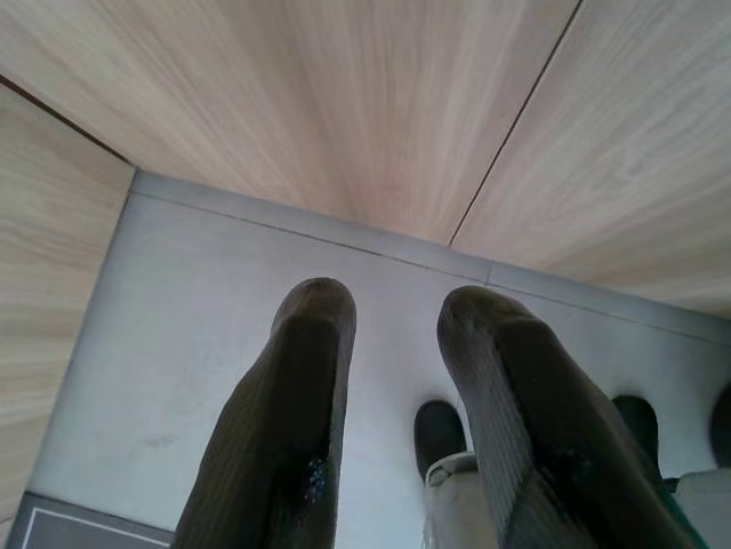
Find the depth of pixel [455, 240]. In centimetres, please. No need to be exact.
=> Roughly 62 cm.
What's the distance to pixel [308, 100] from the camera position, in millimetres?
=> Its depth is about 333 mm.
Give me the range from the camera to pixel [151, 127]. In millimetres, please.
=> That's 498 mm.
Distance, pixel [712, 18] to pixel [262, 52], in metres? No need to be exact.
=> The distance is about 0.23 m.
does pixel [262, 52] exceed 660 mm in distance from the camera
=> no
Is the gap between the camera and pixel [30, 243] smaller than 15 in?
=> no
